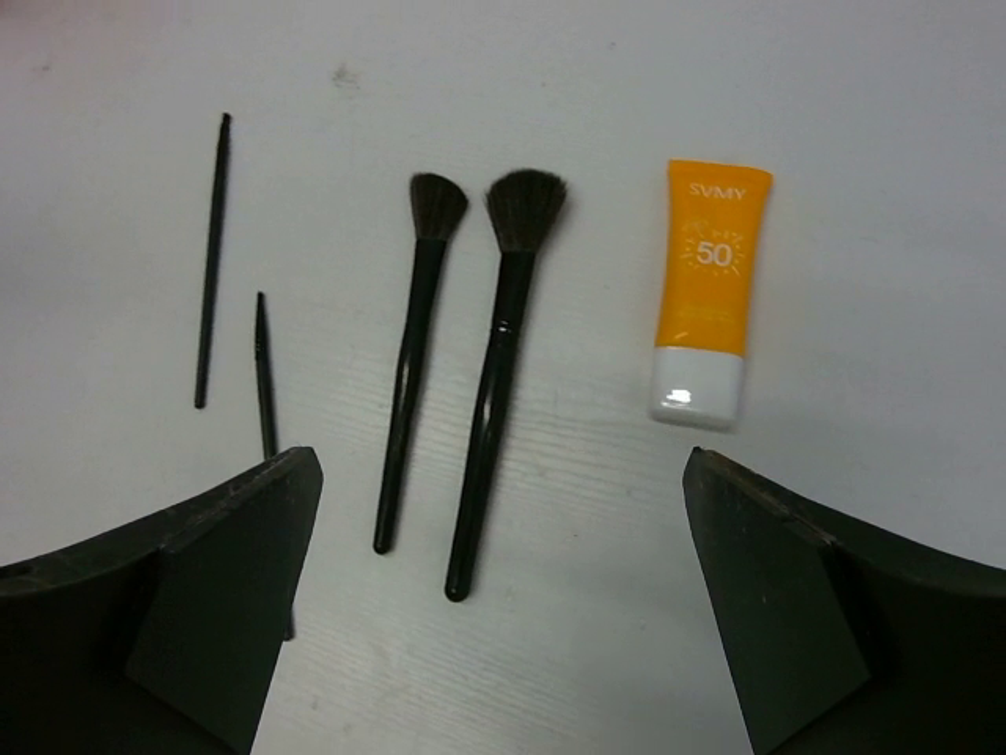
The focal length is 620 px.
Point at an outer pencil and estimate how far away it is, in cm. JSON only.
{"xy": [211, 260], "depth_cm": 31.0}
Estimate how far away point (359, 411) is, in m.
0.28
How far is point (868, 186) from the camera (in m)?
0.27
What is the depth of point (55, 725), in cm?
6.6
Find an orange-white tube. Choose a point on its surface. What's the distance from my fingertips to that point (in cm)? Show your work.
Where the fingertips would meet: at (497, 462), depth ≈ 14.9 cm
Orange-white tube: at (711, 291), depth ≈ 24.9 cm
Forward = object depth − fingertip depth = 24.9 − 14.9 = 10.0 cm
Right of the fingertips ≈ 8.6 cm
Down from the fingertips ≈ -5.4 cm
Distance = √(forward² + right² + down²) = √(10.0² + 8.6² + (-5.4)²) = 14.3 cm
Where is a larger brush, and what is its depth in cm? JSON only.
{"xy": [495, 394], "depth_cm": 26.2}
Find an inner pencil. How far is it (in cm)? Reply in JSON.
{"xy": [266, 378], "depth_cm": 29.0}
